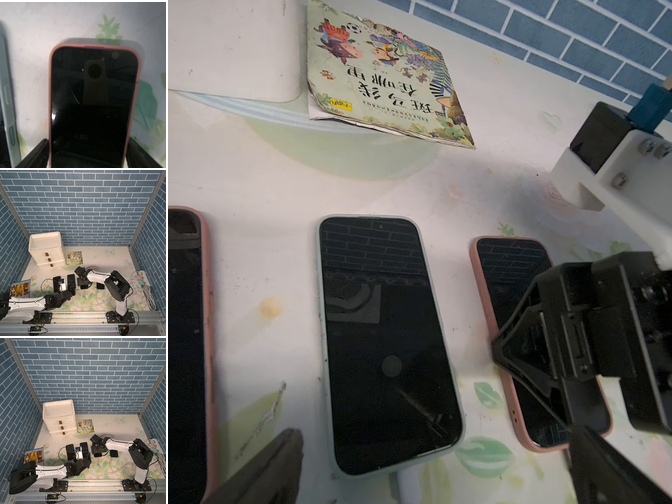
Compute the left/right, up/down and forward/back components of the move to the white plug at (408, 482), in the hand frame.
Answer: Left by 0.5 inches / down by 2.7 inches / forward by 0.9 inches.
